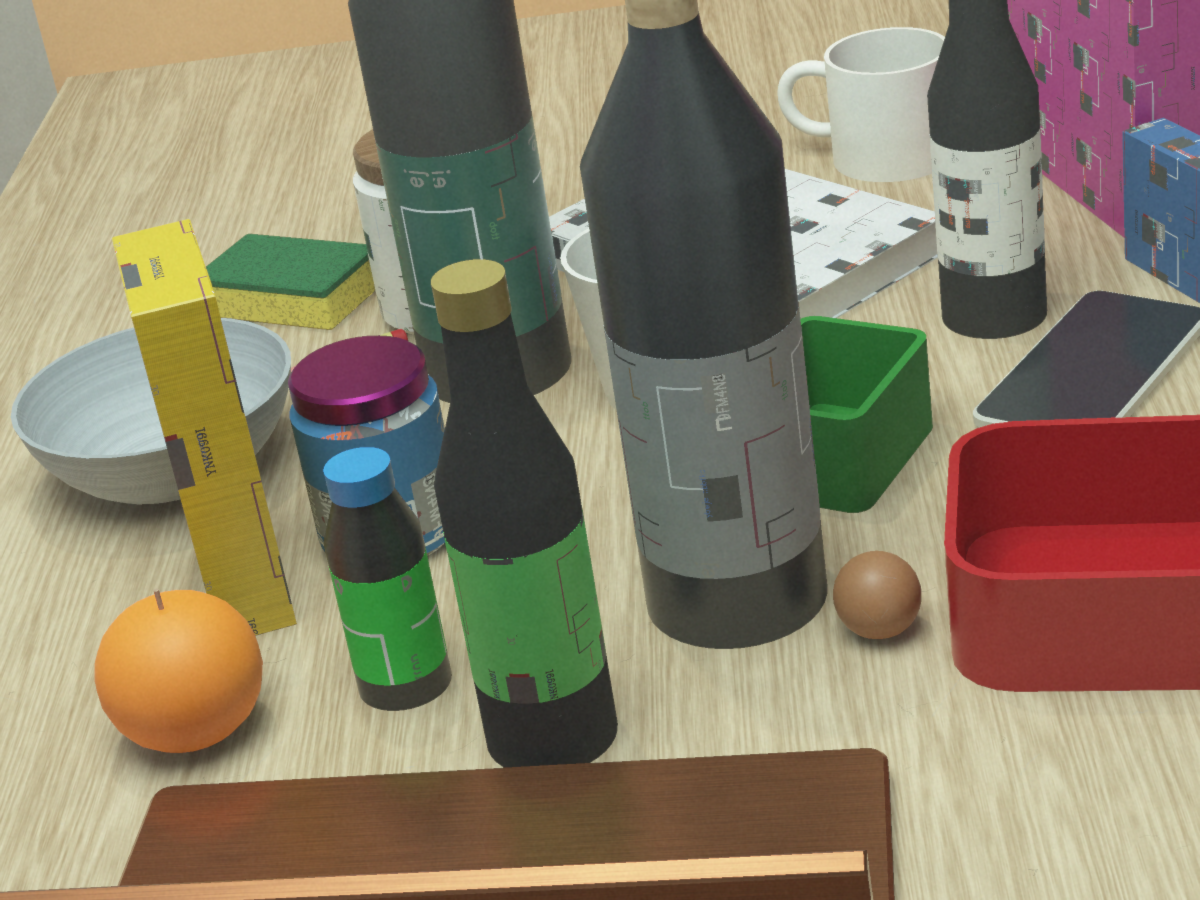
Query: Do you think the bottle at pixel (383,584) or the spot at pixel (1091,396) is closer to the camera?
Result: Closer: the bottle at pixel (383,584)
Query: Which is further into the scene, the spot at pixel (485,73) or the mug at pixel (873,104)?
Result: The mug at pixel (873,104) is further away.
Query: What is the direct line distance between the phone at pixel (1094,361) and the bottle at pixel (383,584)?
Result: 43.4 cm
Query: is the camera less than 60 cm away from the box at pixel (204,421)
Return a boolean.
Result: false
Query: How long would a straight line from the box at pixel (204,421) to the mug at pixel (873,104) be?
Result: Just about 57.2 cm.
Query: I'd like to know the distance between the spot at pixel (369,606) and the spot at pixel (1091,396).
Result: Around 41.4 cm, point to point.
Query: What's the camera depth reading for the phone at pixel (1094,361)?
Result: The phone at pixel (1094,361) sits about 121.9 cm away.
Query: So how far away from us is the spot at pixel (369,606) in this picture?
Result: Estimated at 101.6 cm.
